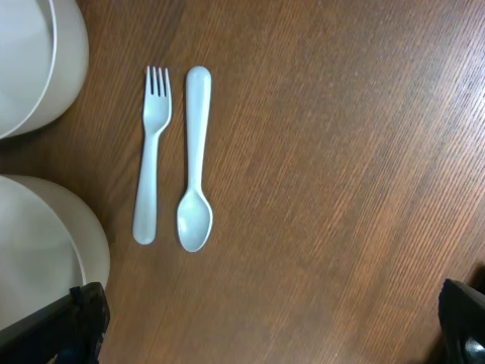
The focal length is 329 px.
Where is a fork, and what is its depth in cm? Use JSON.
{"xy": [152, 152], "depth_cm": 29.2}
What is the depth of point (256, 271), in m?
0.305
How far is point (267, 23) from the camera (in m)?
0.270
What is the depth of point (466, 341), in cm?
8.2
